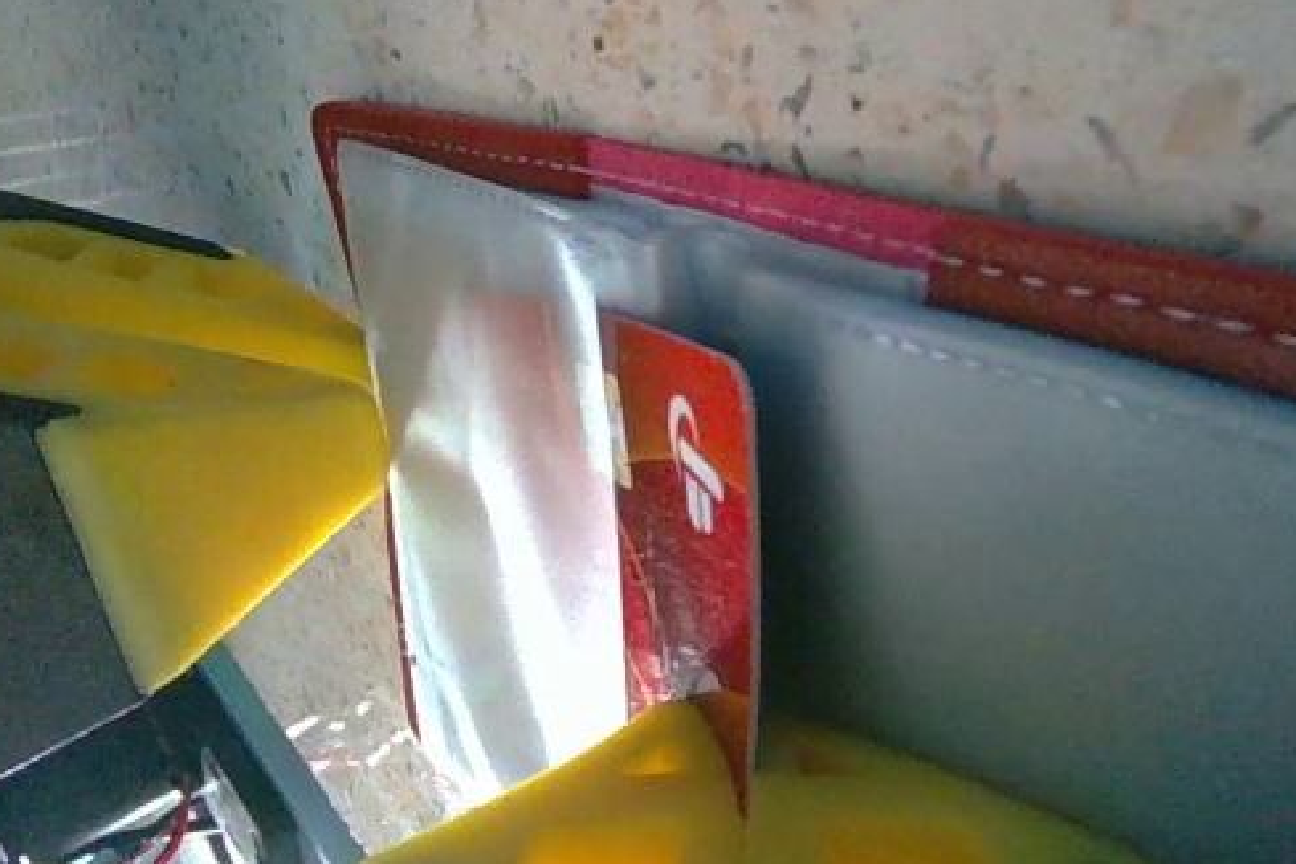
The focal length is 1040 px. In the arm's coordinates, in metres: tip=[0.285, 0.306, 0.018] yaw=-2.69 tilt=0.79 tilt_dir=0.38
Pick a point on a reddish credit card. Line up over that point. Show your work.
Reddish credit card: at (679, 393)
Where the gripper would land: (832, 699)
Error right in the picture: about -0.007 m
Error up in the picture: about 0.034 m
Picture right, in the arm's axes = (cos(yaw), sin(yaw)) = (cos(-2.69), sin(-2.69)) = (-0.900, -0.436)
Picture up, in the arm's axes = (-sin(yaw), cos(yaw)) = (0.436, -0.900)
Move = error right * picture right + error up * picture up = -0.007 * (-0.900, -0.436) + 0.034 * (0.436, -0.900) = (0.021, -0.028) m
New position = tip + move = (0.285, 0.306) + (0.021, -0.028) = (0.306, 0.278) m
Distance to move = sqrt(0.021^2 + (-0.028)^2) = 0.035 m
Lined up before moving (within 0.02 m)? 0.035 >= 0.02, so no
